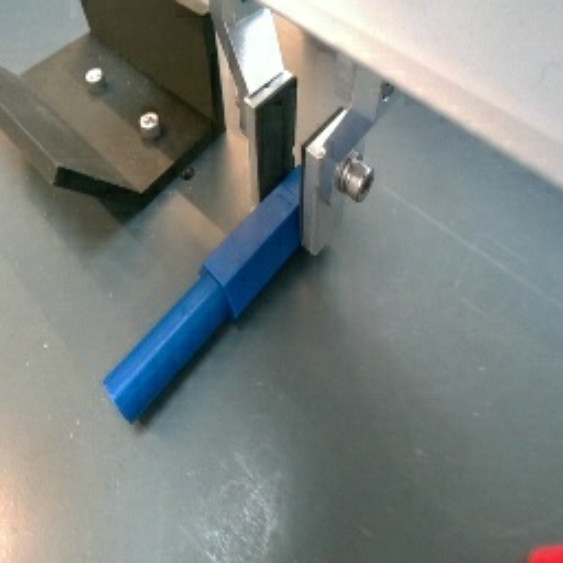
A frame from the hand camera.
Pixel 328,344 from pixel 460,456, distance? Give it in centimeters. Round it.
Answer: 5 centimeters
Please estimate how far pixel 451,440 lies from pixel 31,317. Give it in centimeters. Round it.
Answer: 17 centimeters
How far away does pixel 493,254 sit from the point where this was shot? Give it in centimeters. Round it.
Answer: 15 centimeters
Can you tell me whether pixel 192,493 or pixel 18,221 is closer to the camera?
Answer: pixel 192,493
